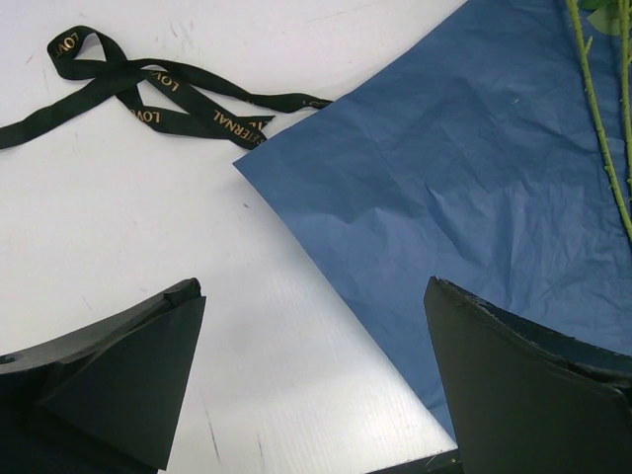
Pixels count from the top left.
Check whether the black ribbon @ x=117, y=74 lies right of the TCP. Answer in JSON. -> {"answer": false}
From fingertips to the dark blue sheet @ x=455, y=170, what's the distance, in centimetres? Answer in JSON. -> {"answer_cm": 26.4}
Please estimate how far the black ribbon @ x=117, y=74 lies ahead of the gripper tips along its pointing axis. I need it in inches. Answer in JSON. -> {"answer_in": 12.0}
